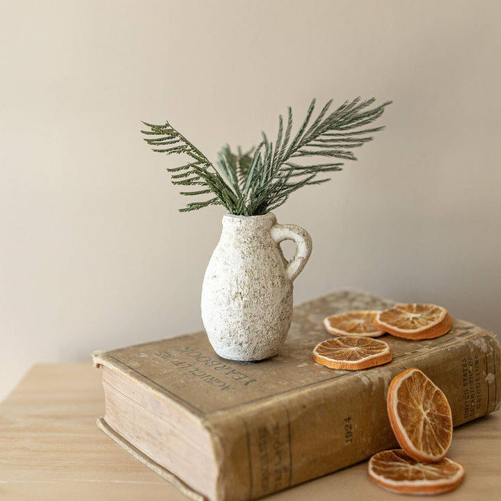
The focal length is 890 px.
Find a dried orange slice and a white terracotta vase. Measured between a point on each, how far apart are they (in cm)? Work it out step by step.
Dried orange slice: pixel (414, 473), depth ≈ 62.5 cm
White terracotta vase: pixel (251, 287), depth ≈ 66.9 cm
Difference across the image ≈ 17.3 cm
Depth difference = 66.9 − 62.5 = 4.4 cm
Distance = √(difference across the image² + depth difference²) = √(17.3² + 4.4²) = 17.9 cm
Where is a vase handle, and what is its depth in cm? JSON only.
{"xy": [300, 246], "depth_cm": 68.7}
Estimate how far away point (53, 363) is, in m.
0.881
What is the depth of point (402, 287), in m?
0.900
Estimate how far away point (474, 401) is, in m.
0.712
